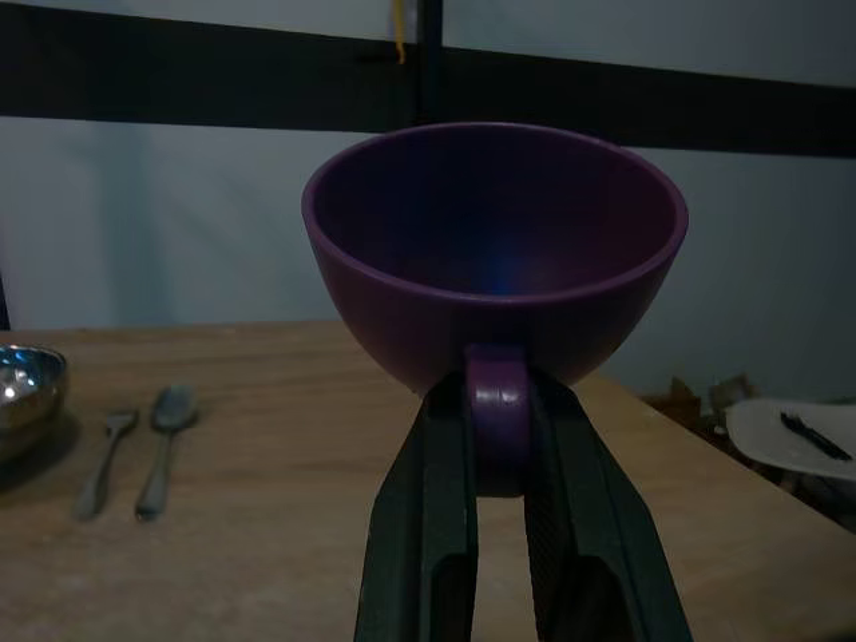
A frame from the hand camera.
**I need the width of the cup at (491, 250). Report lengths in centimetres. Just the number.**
8.2

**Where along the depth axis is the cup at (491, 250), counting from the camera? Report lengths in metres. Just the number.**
0.183

